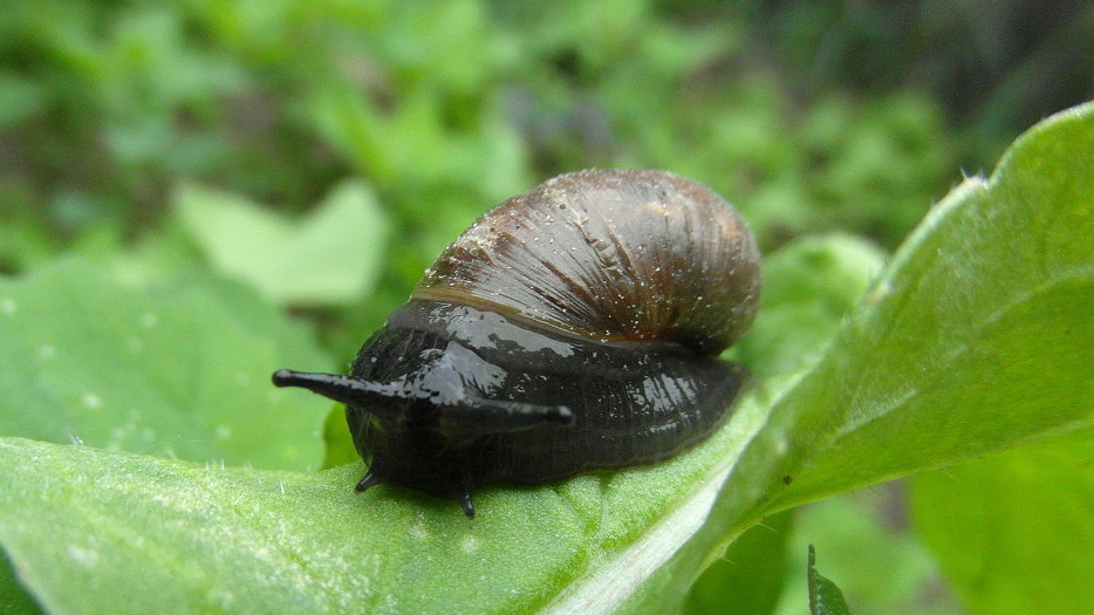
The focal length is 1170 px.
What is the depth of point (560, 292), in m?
0.068
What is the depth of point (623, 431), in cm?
6.5
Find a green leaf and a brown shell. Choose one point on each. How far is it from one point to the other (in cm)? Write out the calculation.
Green leaf: at (296, 586), depth ≈ 5.0 cm
Brown shell: at (610, 259), depth ≈ 6.9 cm
Offset across the image ≈ 2.3 cm
Depth offset = 6.9 − 5.0 = 1.9 cm
Distance = √(offset across the image² + depth offset²) = √(2.3² + 1.9²) = 3.0 cm
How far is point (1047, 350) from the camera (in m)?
0.051
